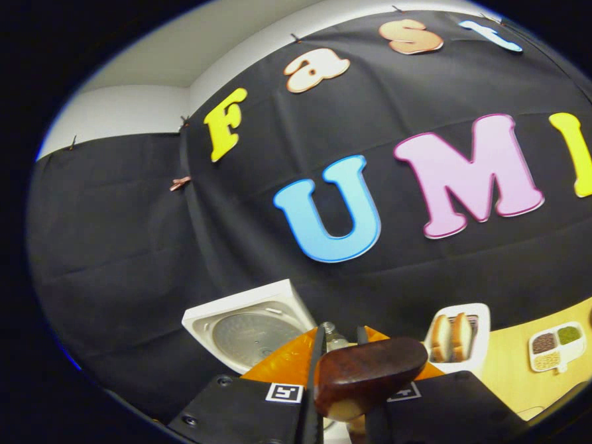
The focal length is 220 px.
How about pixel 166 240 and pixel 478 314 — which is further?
pixel 166 240

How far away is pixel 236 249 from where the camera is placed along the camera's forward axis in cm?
72.3

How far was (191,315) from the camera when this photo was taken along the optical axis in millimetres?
308

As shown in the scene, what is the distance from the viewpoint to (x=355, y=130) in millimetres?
519

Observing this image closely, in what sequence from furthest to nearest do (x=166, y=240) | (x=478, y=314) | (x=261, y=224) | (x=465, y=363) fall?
(x=166, y=240) → (x=261, y=224) → (x=478, y=314) → (x=465, y=363)

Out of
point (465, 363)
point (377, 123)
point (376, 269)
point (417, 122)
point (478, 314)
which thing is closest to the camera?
point (465, 363)

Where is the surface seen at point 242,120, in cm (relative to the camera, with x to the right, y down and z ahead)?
(-21.6, -42.5, 69.4)

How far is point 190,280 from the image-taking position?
0.805m

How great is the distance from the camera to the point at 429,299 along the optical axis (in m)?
0.471

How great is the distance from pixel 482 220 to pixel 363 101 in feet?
1.596

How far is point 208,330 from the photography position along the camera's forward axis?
318 millimetres

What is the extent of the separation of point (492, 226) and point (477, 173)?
0.518 ft

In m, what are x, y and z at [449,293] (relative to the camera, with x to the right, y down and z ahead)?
(0.410, 0.223, 0.436)

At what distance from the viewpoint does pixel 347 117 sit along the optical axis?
521mm

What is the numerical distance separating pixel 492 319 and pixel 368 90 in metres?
0.856

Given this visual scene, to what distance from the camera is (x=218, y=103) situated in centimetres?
73.9

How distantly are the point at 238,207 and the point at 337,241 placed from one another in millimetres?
363

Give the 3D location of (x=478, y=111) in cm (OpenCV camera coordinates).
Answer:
(44.2, -34.9, 32.1)

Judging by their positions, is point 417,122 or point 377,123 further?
point 377,123

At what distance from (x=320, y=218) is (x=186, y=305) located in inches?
30.41

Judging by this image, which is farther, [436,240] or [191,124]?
[191,124]

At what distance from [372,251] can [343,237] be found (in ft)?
0.303

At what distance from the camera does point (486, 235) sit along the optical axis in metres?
0.369
